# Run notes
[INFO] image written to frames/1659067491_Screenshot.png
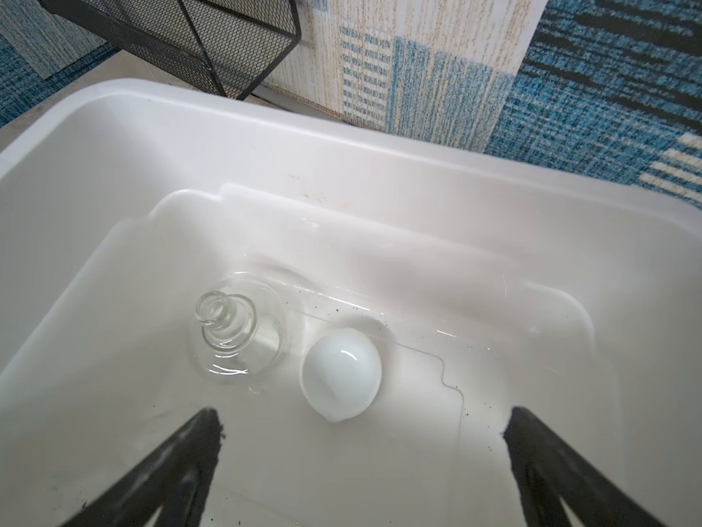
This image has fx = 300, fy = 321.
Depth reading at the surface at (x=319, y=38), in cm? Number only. 35.6
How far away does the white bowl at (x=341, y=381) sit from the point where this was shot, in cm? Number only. 25.1
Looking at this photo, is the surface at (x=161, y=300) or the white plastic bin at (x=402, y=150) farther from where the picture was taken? surface at (x=161, y=300)
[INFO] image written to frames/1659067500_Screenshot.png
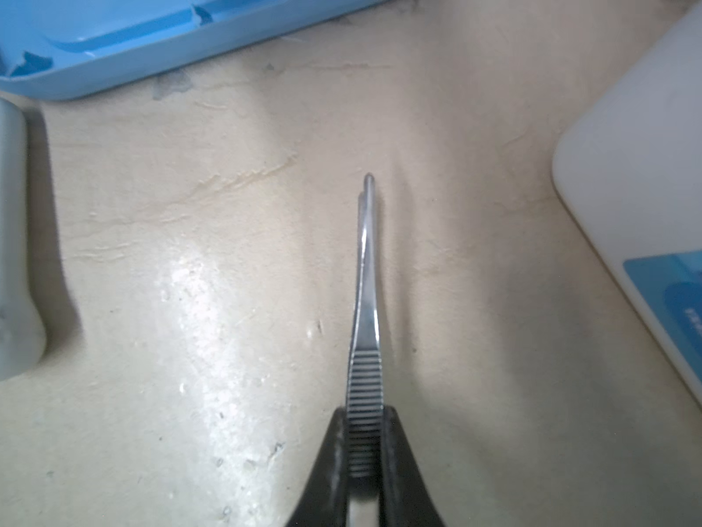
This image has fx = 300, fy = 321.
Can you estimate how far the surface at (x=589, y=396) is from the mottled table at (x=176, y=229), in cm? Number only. 17.3
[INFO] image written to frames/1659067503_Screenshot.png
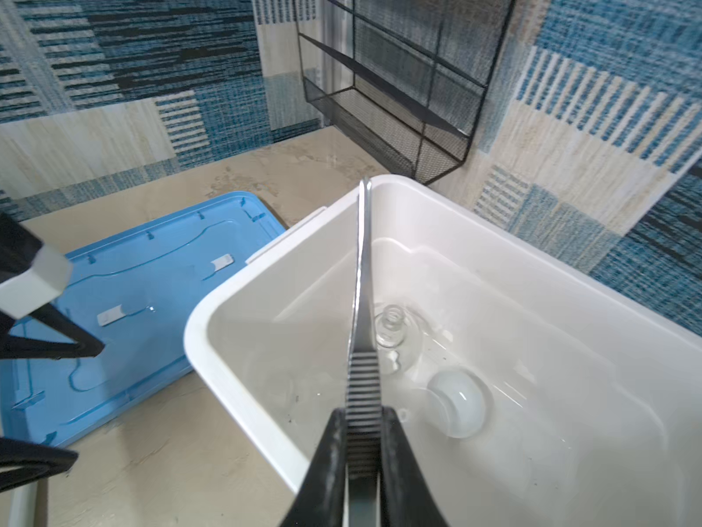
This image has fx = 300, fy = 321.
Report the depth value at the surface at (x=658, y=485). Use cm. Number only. 20.1
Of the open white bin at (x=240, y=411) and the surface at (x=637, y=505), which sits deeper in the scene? surface at (x=637, y=505)
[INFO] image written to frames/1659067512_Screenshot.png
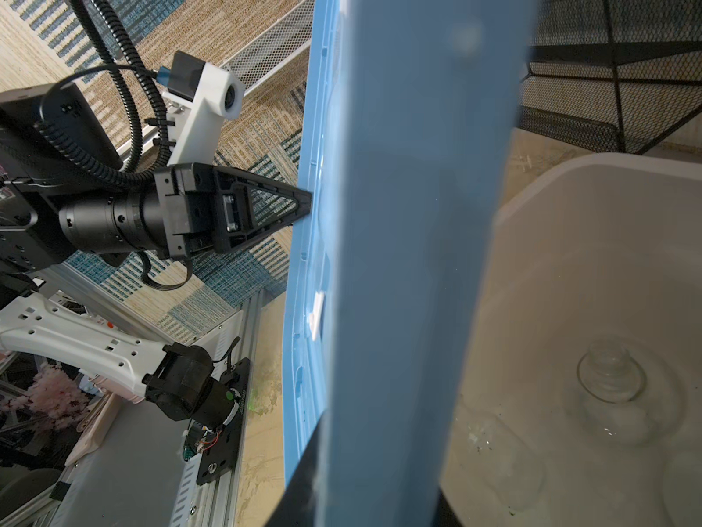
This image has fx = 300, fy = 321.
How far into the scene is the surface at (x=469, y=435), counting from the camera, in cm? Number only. 29.6
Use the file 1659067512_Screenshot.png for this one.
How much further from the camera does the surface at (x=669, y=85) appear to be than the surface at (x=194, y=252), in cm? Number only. 9.8
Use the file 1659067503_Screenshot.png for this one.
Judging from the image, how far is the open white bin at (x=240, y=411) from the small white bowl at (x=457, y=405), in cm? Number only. 25.4
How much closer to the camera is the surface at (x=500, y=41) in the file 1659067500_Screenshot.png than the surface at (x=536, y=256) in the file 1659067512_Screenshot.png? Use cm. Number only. 12.6
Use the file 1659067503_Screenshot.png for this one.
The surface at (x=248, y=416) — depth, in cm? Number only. 16.3
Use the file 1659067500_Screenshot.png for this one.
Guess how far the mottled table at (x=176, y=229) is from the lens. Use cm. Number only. 12.1
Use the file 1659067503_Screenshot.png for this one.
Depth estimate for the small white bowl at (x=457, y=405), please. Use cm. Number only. 32.8
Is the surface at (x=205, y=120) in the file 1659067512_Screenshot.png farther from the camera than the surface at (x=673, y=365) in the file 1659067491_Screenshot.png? Yes
